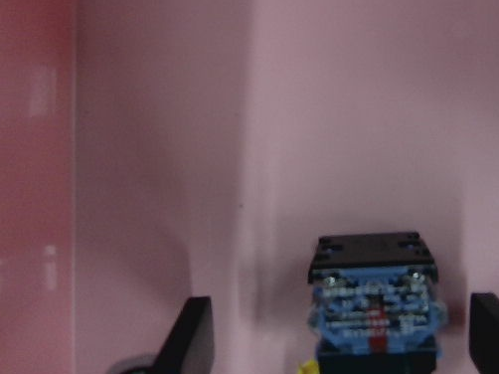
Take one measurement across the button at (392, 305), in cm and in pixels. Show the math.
Real size ~ 3.5 cm
Opposite edges: (312, 305), (444, 305)
Size in the image = 444 - 312 = 132 px
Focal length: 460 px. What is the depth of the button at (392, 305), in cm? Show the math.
Distance = focal length * real size / size in the image = 460 * 3.5 / 132 = 12.2 cm
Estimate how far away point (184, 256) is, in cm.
15.4
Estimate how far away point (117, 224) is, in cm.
15.4
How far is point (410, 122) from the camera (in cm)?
14.4
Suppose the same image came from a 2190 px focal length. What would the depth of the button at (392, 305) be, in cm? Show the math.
Distance = focal length * real size / size in the image = 2190 * 3.5 / 132 = 58.1 cm
